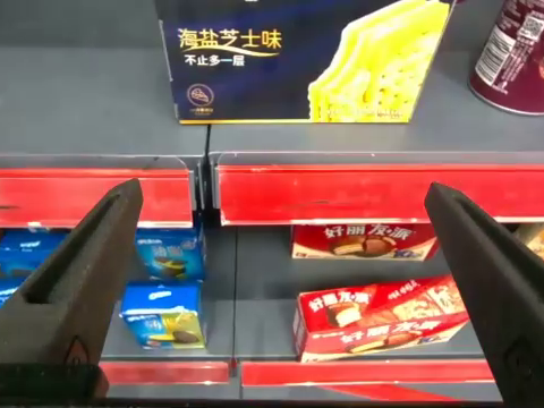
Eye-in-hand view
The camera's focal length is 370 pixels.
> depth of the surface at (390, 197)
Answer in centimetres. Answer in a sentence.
The estimated depth of the surface at (390, 197) from the camera is 25.8 centimetres.
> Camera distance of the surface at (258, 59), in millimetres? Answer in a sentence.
The z-distance from the camera to the surface at (258, 59) is 222 millimetres.
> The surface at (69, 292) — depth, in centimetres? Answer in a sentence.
The camera sees the surface at (69, 292) at a depth of 7.8 centimetres.
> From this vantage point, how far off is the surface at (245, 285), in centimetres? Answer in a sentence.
The depth of the surface at (245, 285) is 59.6 centimetres.
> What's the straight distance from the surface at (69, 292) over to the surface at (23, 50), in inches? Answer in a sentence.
The estimated distance from the surface at (23, 50) to the surface at (69, 292) is 12.6 inches.
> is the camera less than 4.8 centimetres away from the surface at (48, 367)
No.
